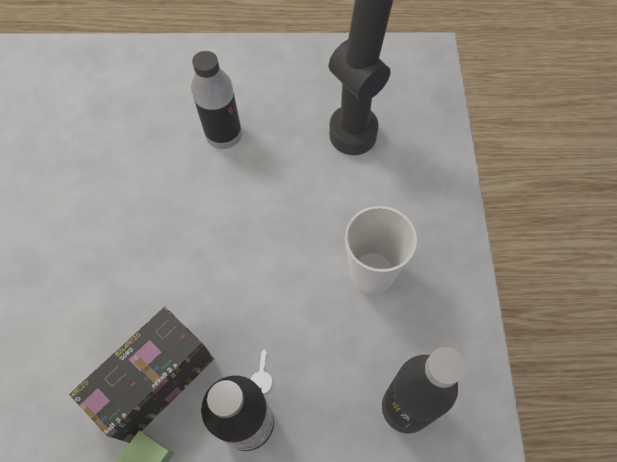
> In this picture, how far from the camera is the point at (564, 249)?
Maybe 175.4 centimetres.
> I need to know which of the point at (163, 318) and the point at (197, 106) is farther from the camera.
the point at (197, 106)
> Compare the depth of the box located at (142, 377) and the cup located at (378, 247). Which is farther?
The cup is further away.
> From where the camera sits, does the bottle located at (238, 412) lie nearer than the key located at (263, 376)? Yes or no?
yes
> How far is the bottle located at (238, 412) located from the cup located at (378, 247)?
Close to 29.9 centimetres.
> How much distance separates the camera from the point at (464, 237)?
Depth: 76.5 centimetres.
